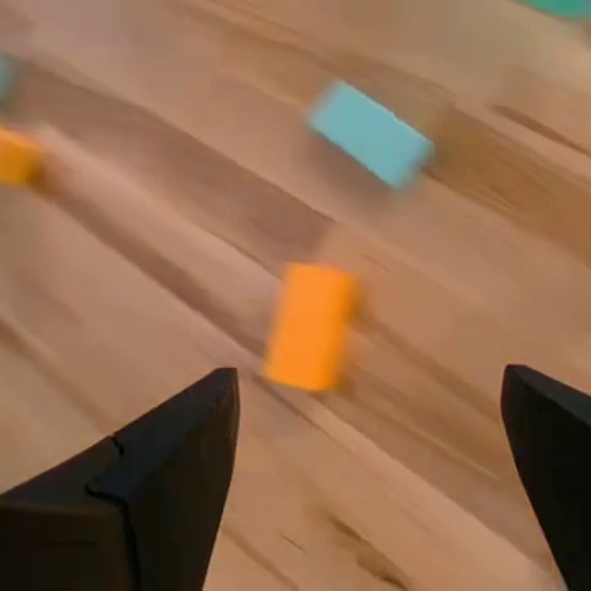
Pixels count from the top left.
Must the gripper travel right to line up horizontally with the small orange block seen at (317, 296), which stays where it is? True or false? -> False.
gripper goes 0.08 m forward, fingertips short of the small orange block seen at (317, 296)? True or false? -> True.
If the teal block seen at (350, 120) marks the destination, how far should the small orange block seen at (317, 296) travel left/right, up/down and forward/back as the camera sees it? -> 0.017 m to the right; 0.093 m up; 0.016 m forward.
